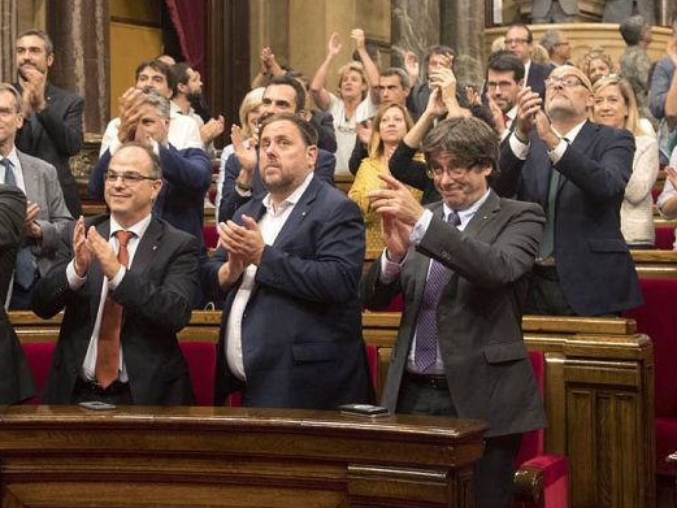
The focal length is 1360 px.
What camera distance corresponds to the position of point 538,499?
3273 millimetres

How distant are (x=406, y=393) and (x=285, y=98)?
1.67 m

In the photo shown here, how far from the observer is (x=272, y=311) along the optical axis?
3.28 m

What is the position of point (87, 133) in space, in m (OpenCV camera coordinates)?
(-1.36, -0.66, 7.31)

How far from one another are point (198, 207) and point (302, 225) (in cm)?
123

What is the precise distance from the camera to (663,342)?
475 centimetres

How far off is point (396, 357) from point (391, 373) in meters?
0.04

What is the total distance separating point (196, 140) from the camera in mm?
4845

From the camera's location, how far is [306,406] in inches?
128

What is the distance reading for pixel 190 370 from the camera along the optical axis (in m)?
3.93

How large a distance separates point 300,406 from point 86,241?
2.11ft

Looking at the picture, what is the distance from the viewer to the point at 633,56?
9.42 m

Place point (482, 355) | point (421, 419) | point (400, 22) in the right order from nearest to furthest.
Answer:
1. point (421, 419)
2. point (482, 355)
3. point (400, 22)

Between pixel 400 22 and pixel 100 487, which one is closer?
pixel 100 487

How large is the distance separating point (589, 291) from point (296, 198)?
50.9 inches

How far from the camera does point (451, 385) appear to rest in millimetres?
3070

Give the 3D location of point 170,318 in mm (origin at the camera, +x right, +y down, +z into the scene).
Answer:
(-400, 155, 3230)

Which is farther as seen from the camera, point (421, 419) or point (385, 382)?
point (385, 382)

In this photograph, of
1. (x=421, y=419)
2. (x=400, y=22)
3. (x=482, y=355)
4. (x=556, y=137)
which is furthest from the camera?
(x=400, y=22)

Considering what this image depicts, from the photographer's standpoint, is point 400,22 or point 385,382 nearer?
point 385,382

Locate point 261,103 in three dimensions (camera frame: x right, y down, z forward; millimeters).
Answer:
(-269, -530, 4772)

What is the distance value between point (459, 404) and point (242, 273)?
25.1 inches

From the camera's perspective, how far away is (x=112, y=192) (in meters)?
3.36
